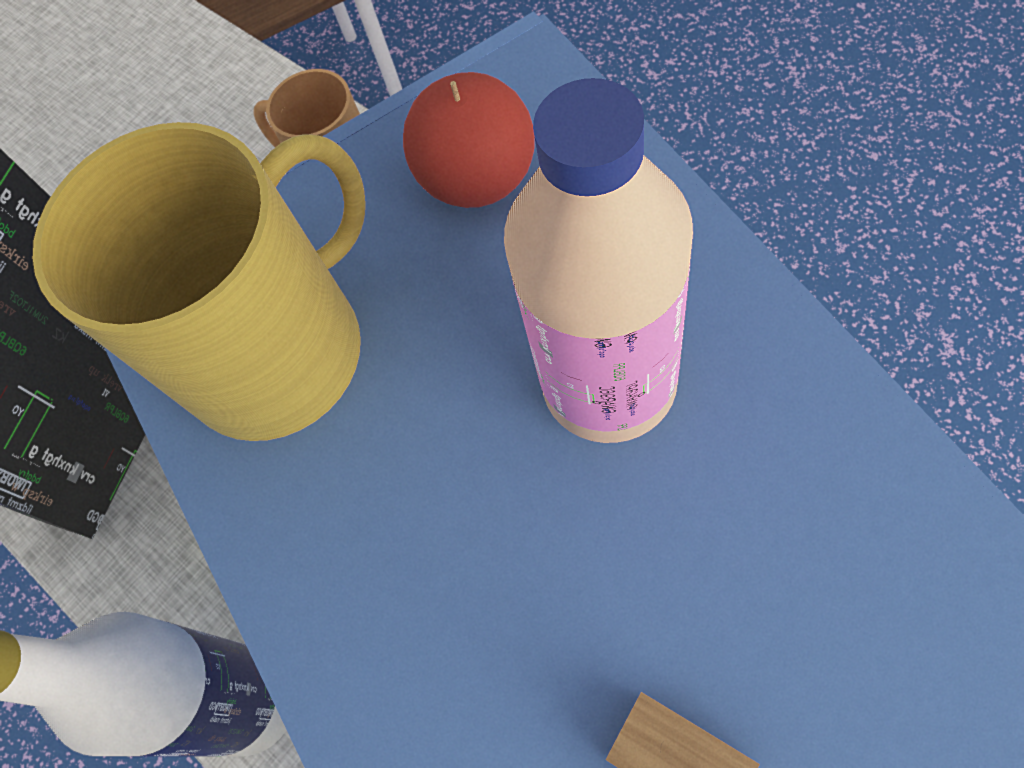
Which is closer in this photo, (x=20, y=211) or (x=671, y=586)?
(x=671, y=586)

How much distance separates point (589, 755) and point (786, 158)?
1.639m

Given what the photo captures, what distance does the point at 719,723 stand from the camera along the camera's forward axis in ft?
1.087

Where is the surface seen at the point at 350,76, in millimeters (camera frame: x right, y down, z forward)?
(-375, -714, 2010)

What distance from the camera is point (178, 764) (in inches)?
57.26

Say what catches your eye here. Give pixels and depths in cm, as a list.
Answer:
- bottle (600, 264): 25.9 cm

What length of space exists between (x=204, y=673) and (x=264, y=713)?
0.324 feet

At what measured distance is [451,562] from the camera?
14.56 inches

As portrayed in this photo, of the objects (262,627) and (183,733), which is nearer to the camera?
(262,627)

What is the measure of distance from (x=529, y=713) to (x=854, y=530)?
5.93 inches

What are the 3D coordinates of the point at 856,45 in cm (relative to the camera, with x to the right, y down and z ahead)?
(73.6, -72.4, 185.1)

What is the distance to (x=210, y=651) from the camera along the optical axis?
1.741 feet

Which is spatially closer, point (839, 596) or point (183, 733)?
point (839, 596)

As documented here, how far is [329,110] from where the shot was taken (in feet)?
2.554

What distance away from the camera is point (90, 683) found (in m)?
0.435

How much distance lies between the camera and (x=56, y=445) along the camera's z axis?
65.1cm

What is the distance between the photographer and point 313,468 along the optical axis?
0.396 m

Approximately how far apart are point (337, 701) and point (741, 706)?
16.1cm
